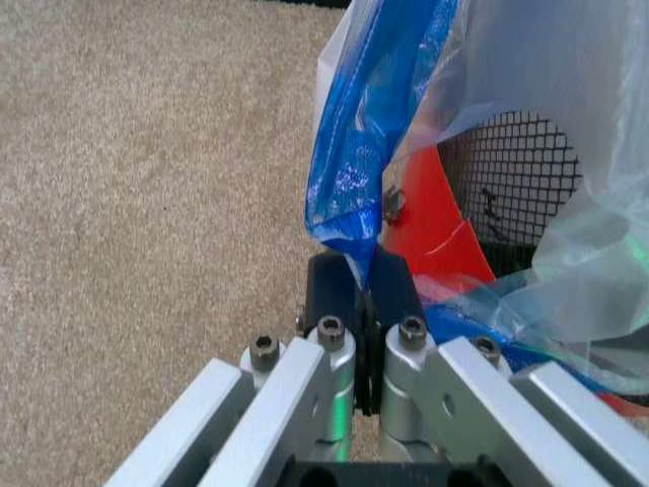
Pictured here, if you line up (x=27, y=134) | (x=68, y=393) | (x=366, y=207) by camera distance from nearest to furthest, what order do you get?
(x=366, y=207)
(x=68, y=393)
(x=27, y=134)

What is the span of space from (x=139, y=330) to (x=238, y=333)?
0.083m

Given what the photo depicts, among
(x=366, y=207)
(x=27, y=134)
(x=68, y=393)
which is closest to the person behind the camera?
(x=366, y=207)

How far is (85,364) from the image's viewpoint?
264 mm

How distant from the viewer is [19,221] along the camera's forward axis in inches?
11.61

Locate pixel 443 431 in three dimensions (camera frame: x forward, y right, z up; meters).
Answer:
(0.078, 0.029, -0.033)

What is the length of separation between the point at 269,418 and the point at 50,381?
0.288 m

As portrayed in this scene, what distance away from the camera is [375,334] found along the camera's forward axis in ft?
0.312

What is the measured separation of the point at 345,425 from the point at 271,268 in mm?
222

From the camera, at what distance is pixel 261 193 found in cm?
33.2

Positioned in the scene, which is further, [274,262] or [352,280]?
[274,262]

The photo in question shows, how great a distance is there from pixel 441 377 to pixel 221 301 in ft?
0.810

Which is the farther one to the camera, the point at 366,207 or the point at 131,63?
the point at 131,63

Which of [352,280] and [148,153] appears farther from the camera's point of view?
[148,153]

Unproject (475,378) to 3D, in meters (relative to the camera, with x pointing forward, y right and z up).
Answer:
(0.070, 0.032, -0.021)

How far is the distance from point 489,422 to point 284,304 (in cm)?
24.5

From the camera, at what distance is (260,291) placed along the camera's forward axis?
30.0 centimetres

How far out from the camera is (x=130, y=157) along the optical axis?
32.8 cm

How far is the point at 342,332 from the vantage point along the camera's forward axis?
91 mm

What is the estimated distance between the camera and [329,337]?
3.53 inches

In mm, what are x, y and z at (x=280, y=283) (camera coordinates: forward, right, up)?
(304, -40, -26)

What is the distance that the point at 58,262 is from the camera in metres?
0.287

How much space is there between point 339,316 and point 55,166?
350mm
